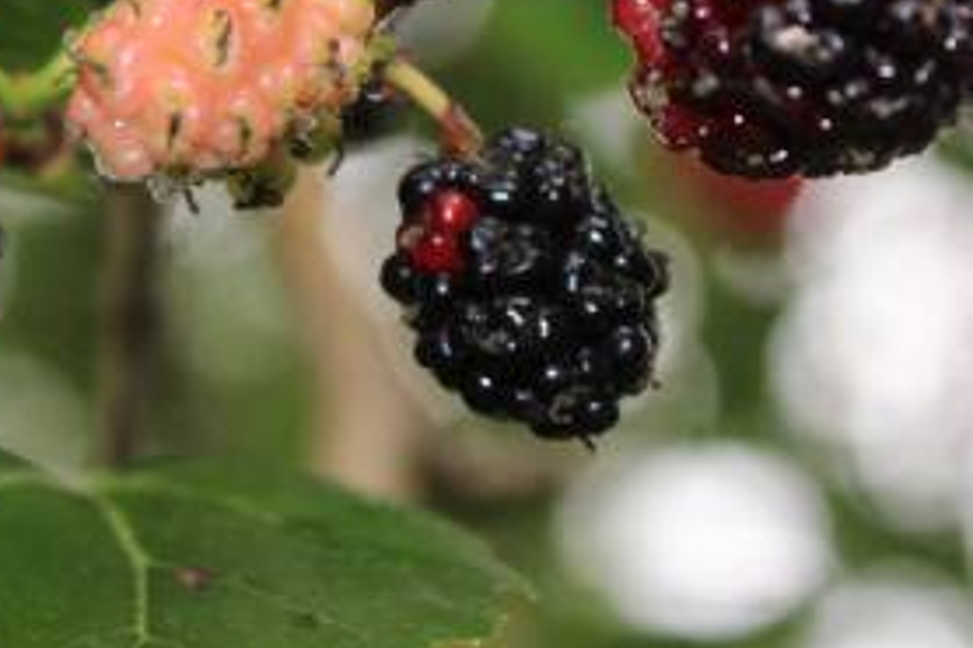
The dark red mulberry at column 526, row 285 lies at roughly 9 in from the camera.
